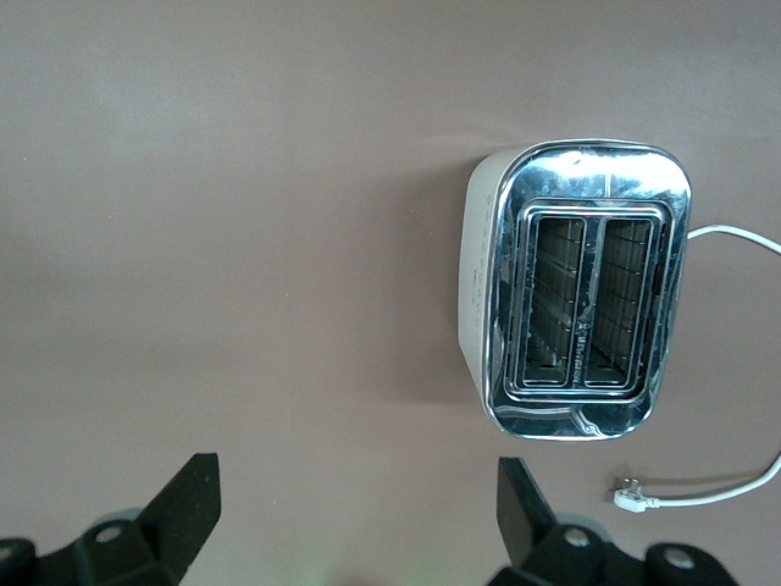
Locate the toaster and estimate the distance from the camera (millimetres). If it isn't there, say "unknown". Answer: (574, 286), 385 millimeters
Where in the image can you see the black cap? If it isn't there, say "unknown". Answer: unknown
